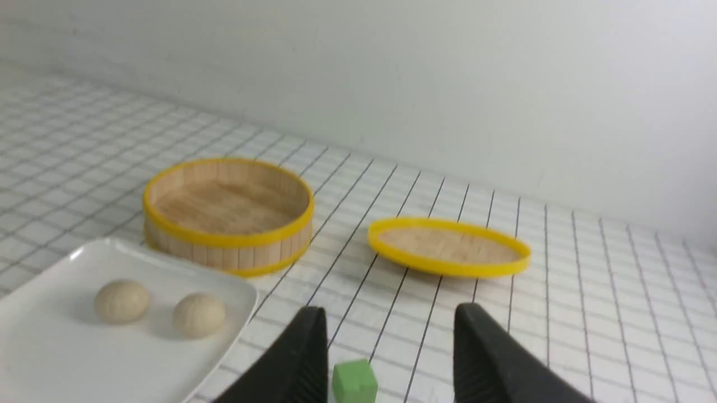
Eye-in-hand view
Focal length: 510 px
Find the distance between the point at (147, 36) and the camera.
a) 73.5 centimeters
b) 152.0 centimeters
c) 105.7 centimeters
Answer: c
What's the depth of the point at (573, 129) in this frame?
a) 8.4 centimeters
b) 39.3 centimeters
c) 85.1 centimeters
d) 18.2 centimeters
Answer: c
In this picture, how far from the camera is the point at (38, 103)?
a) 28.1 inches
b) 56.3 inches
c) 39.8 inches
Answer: c
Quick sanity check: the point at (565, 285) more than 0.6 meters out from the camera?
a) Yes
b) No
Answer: a
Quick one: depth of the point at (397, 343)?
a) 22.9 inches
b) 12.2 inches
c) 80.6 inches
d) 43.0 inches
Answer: a
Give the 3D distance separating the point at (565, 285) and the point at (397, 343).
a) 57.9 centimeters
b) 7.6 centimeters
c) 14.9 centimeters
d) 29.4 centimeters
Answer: d
